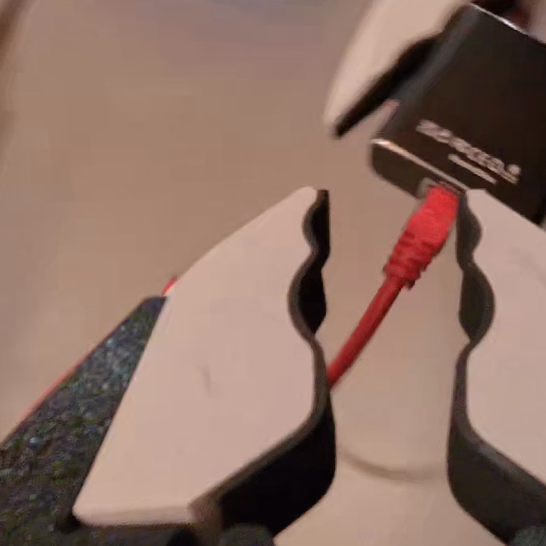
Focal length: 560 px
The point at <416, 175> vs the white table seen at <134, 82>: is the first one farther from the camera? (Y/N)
N
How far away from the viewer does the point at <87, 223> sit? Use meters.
~0.417 meters
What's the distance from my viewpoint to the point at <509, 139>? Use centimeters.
~14.3 centimeters
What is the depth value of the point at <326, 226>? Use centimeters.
~12.3 centimeters
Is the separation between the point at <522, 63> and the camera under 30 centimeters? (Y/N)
Y
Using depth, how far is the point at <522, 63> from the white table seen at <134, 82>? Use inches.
~13.5 inches
